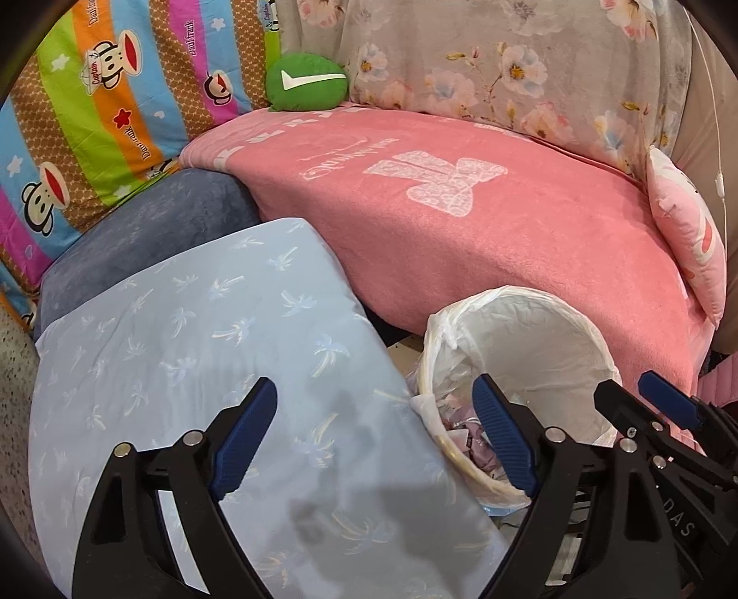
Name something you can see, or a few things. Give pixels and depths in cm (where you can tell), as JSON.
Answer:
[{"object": "floral grey cover", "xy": [507, 60]}, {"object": "dark blue cushion", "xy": [147, 230], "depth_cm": 51.8}, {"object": "white-lined waste bin", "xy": [576, 332], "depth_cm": 29.9}, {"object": "white cord", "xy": [720, 184]}, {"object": "striped cartoon quilt", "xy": [115, 101]}, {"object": "light blue pillow", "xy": [184, 368], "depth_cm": 27.0}]

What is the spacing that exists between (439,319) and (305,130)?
2.399 feet

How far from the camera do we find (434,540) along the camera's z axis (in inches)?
6.51

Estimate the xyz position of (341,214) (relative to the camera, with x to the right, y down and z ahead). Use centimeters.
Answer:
(-5.9, -14.9, 47.1)

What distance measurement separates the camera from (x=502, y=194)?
17.55 inches

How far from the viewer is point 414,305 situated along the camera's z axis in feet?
1.56

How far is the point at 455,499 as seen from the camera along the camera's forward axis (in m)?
0.19

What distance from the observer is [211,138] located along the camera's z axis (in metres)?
0.75

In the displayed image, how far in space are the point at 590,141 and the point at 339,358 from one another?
0.93 meters

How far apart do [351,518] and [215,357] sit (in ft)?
0.73

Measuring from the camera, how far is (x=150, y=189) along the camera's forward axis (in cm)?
69.4

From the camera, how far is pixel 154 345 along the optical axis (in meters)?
0.29

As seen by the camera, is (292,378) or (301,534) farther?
(292,378)

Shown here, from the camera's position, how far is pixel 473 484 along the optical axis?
19.5 centimetres

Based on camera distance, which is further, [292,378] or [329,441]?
[292,378]

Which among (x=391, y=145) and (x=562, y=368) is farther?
(x=391, y=145)

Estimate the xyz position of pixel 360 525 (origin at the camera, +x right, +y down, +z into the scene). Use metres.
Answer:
(-0.013, 0.183, 0.177)

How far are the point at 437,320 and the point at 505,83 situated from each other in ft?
2.79
